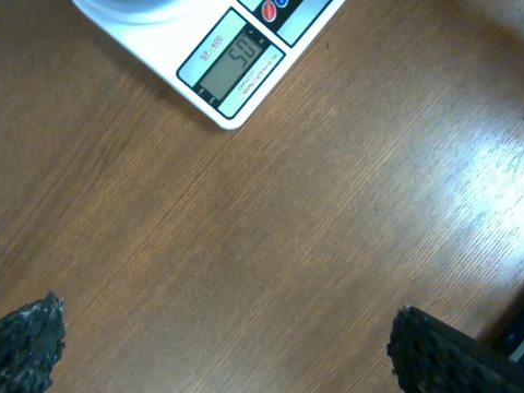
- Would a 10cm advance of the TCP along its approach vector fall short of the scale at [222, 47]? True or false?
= true
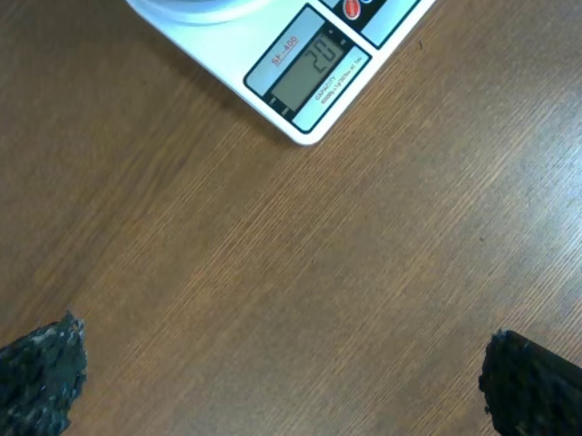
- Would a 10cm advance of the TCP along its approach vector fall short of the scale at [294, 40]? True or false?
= true
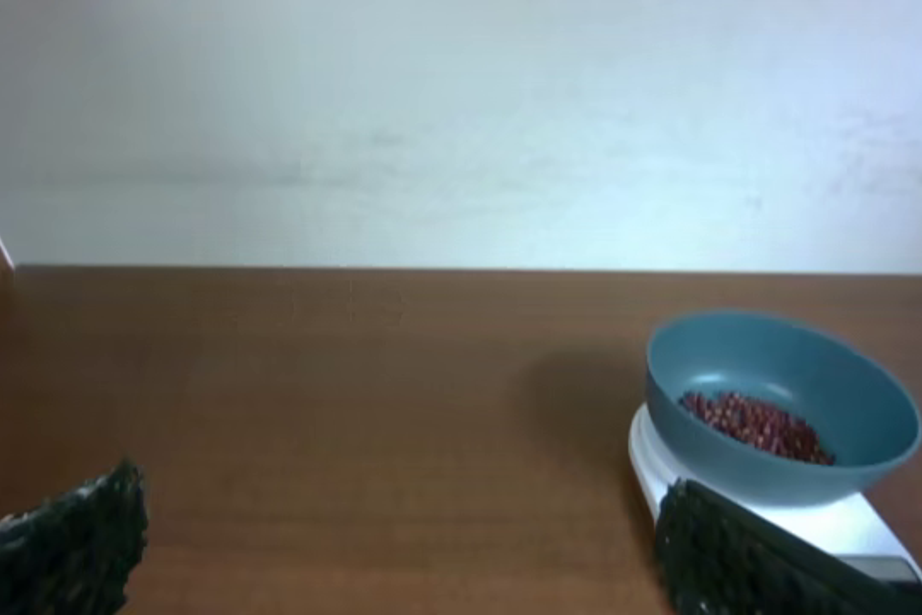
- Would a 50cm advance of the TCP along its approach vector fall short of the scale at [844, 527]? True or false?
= false
